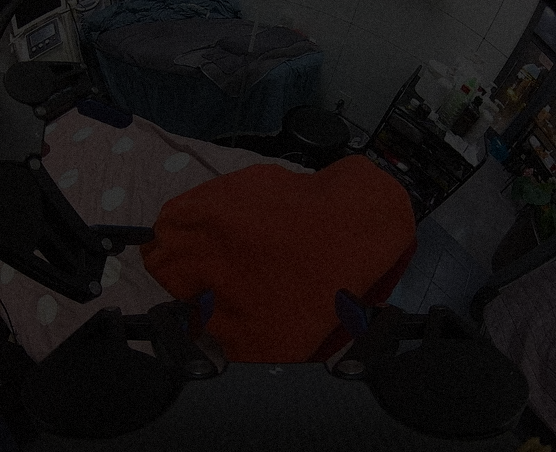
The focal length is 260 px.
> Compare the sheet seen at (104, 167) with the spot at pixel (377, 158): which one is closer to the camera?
The sheet seen at (104, 167)
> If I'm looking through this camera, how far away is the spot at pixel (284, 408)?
1.7 in
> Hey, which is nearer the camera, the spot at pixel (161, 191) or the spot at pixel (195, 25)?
The spot at pixel (161, 191)
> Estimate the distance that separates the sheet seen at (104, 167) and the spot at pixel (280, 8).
51.0 in
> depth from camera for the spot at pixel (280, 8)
42.7 in
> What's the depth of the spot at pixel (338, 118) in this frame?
46.2 in
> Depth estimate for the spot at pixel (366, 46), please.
39.3 in
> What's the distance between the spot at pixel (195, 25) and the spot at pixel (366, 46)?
37.4 in
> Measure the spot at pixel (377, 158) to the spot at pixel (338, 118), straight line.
18.1 in
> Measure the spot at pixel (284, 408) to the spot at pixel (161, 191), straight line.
22.0 in
